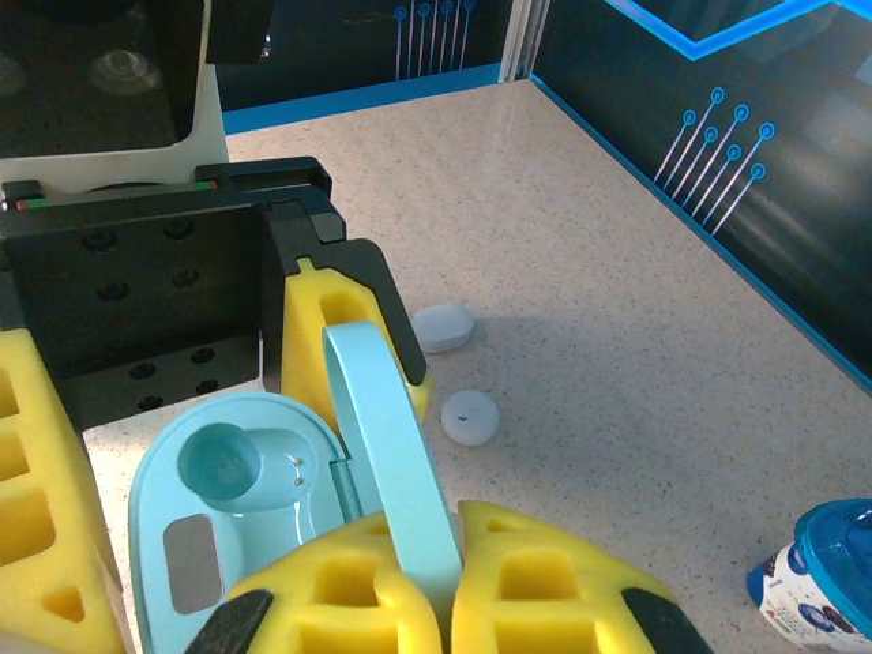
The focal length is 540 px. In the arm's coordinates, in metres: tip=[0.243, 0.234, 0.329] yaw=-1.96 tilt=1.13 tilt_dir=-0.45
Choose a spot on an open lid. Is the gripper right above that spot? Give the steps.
Open lid: at (388, 436)
Going straight down, the gripper lands at: (445, 530)
Error right in the image ≈ -0.011 m
Error up in the image ≈ 0.003 m
Image right, in the arm's axes = (cos(yaw), sin(yaw)) = (cos(-1.96), sin(-1.96)) = (-0.379, -0.925)
Image up, in the arm's axes = (-sin(yaw), cos(yaw)) = (0.925, -0.379)
Move = error right * image right + error up * image up = -0.011 * (-0.379, -0.925) + 0.003 * (0.925, -0.379) = (0.007, 0.009) m
New position = tip + move = (0.243, 0.234) + (0.007, 0.009) = (0.250, 0.243) m
Length of the move = sqrt(0.007^2 + 0.009^2) = 0.011 m
Lined up (within 0.02 m)? 0.011 < 0.02, so yes
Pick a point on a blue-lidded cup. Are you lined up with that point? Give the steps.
Blue-lidded cup: at (818, 572)
Going straight down, the gripper lands at: (445, 530)
Error right in the image ≈ 0.258 m
Error up in the image ≈ 0.053 m (as if seen from straight overhead; perspective puts the point's pixel below the landing spot)
Image right, in the arm's axes = (cos(yaw), sin(yaw)) = (cos(-1.96), sin(-1.96)) = (-0.379, -0.925)
Image up, in the arm's axes = (-sin(yaw), cos(yaw)) = (0.925, -0.379)
Move = error right * image right + error up * image up = 0.258 * (-0.379, -0.925) + 0.053 * (0.925, -0.379) = (-0.049, -0.259) m
New position = tip + move = (0.243, 0.234) + (-0.049, -0.259) = (0.194, -0.025) m
Length of the move = sqrt((-0.049)^2 + (-0.259)^2) = 0.264 m
Lined up (within 0.02 m)? 0.264 >= 0.02, so no
